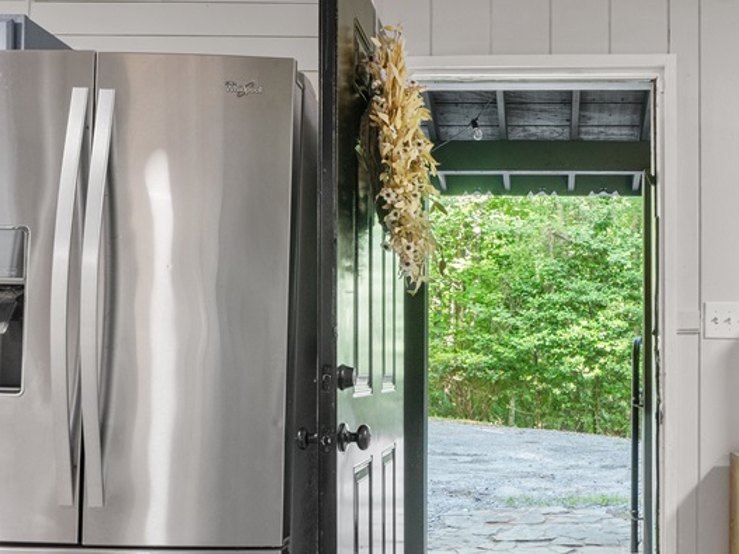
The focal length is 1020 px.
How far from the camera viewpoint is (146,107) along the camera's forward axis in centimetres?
245

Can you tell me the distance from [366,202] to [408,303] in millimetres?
2842

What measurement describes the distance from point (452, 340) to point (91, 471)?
20.5ft

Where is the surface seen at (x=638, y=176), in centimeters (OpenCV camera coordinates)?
(163, -60, 618)

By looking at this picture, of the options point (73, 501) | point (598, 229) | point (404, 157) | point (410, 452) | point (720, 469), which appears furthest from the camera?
point (598, 229)

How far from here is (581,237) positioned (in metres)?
8.46

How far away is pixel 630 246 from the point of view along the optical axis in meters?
8.38

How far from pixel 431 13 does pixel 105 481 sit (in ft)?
6.98

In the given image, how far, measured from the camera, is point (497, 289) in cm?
846

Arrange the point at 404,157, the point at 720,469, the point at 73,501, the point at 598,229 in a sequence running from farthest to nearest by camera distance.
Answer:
the point at 598,229, the point at 720,469, the point at 404,157, the point at 73,501

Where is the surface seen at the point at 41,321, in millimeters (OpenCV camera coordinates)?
(-768, 109, 2428)

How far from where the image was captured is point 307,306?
2.61 metres

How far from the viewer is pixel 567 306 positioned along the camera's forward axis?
8.40 meters

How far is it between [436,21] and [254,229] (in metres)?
1.61

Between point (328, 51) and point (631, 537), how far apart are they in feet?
15.6

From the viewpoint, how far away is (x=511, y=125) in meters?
6.20

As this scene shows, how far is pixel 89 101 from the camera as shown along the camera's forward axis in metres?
2.45

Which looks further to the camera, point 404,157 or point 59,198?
point 404,157

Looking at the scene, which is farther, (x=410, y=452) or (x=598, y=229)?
(x=598, y=229)

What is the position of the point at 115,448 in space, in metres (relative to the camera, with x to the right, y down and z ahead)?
(-0.60, 0.40, 2.40)

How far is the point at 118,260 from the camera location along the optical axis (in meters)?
2.42

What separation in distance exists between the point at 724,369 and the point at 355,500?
1547mm

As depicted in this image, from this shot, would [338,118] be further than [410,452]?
No
